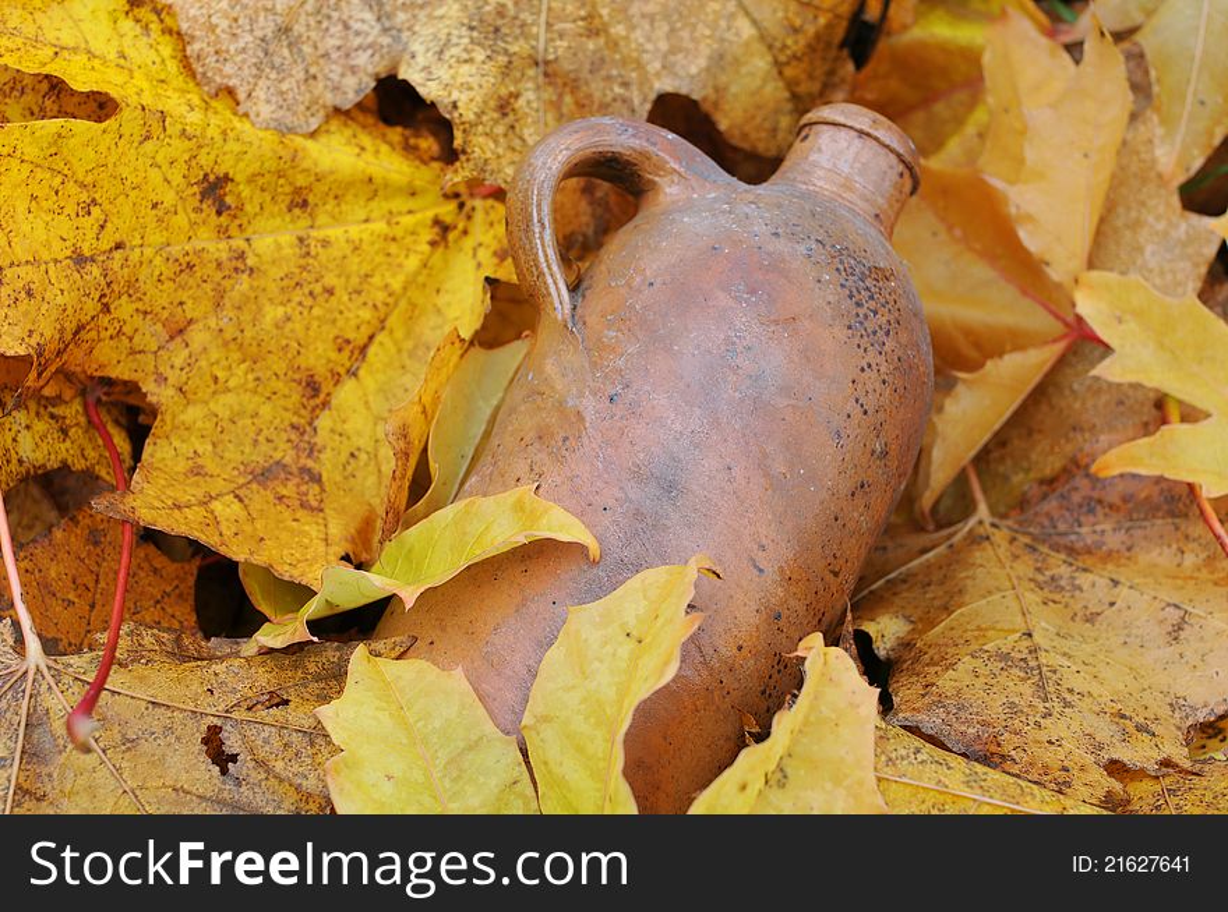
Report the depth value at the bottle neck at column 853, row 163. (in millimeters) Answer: 558
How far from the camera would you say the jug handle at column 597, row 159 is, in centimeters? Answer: 53.9
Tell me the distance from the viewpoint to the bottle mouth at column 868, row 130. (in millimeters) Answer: 557
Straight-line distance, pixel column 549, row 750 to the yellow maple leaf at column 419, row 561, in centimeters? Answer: 8.0
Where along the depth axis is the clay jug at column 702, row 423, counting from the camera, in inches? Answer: 19.9
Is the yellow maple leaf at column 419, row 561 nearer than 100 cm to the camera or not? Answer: Yes.
